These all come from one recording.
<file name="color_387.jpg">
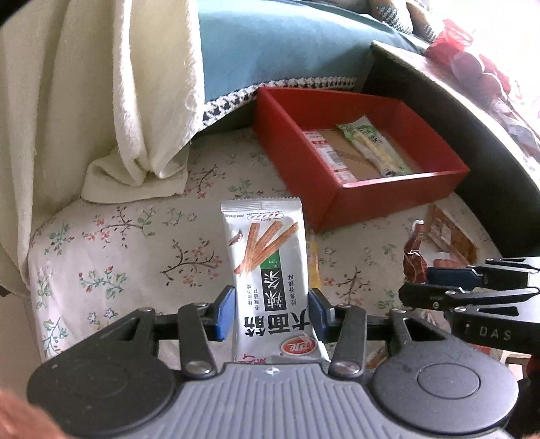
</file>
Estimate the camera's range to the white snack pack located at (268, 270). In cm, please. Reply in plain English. Roughly 14.9cm.
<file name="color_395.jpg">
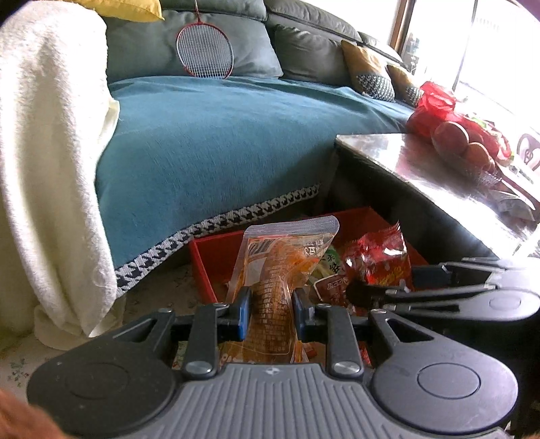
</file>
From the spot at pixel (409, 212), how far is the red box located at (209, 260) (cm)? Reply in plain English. About 28.8cm apart.
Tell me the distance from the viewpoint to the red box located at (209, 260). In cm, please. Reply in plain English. 29.0cm from the camera.
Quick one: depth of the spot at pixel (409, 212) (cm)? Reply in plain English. I'd say 33.3cm.
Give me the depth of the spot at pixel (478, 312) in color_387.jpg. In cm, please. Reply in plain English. Looks like 9.4cm.
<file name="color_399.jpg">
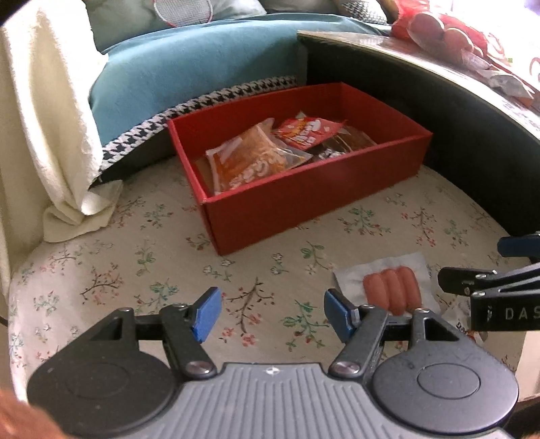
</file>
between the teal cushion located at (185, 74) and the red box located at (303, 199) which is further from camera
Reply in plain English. The teal cushion, it's more distant.
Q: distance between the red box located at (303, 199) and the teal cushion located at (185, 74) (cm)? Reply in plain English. About 23.4cm, straight-line.
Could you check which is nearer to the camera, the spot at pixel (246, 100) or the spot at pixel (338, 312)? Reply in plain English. The spot at pixel (338, 312) is the nearer one.
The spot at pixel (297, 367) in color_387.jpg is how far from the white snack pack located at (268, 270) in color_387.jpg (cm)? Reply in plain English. Roughly 9.0cm.
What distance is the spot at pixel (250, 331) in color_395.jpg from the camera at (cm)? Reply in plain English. Around 13.0cm.
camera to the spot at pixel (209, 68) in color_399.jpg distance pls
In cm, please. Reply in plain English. That's 28.6cm.
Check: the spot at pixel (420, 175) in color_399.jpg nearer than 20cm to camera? No
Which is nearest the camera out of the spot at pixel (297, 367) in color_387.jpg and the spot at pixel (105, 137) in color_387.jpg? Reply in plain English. That's the spot at pixel (297, 367) in color_387.jpg.
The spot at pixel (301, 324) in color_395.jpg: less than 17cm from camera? Yes
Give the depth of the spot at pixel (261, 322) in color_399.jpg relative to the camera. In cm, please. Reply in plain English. Approximately 19.0cm.
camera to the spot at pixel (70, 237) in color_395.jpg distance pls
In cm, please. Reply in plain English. Maybe 15.6cm.
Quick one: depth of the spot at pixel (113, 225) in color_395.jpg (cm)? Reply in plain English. Roughly 19.9cm.
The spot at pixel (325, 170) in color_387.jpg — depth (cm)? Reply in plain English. 20.6cm.
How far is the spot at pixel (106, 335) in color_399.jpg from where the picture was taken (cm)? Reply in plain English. About 7.1cm from the camera.
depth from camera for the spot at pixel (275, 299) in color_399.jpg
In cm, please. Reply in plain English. Roughly 20.2cm.
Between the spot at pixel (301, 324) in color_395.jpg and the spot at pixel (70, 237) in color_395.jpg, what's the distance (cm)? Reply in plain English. My estimate is 19.0cm.
